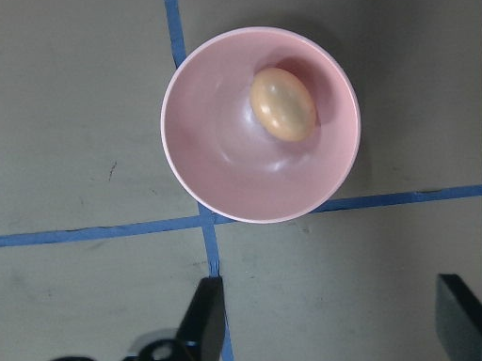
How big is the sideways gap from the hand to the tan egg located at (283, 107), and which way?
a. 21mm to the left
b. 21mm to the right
a
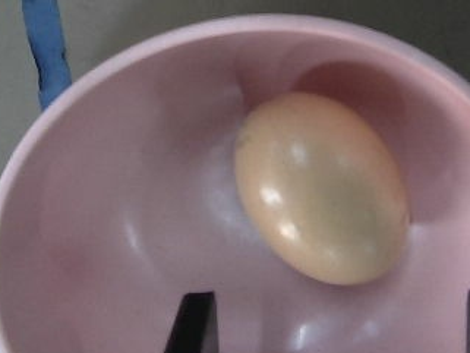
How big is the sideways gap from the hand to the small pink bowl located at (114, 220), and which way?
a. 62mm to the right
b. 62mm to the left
b
